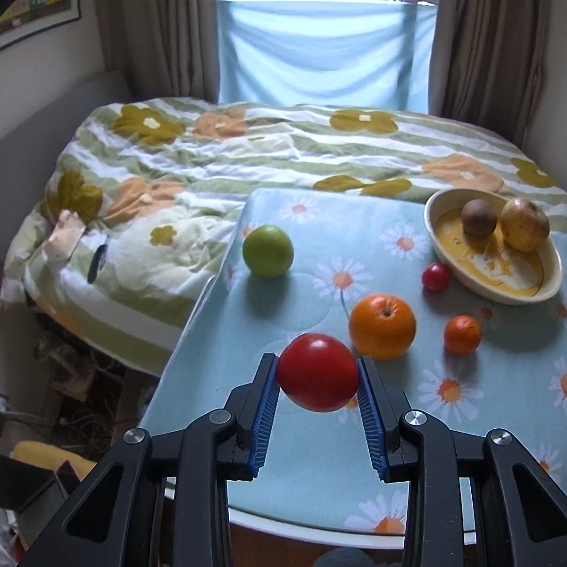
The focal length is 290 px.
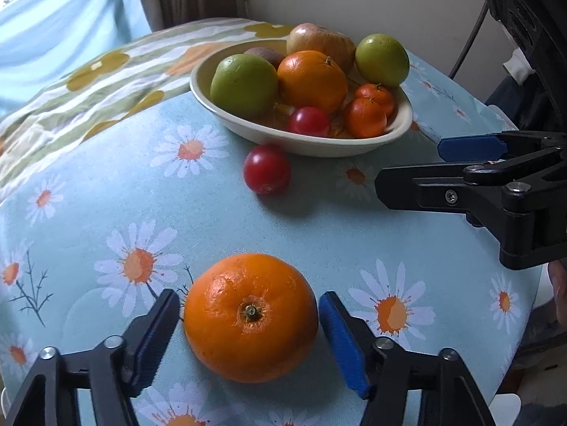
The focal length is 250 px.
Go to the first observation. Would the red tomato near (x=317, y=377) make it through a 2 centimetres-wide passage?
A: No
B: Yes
A

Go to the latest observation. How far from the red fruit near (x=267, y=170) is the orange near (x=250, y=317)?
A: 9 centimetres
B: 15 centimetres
A

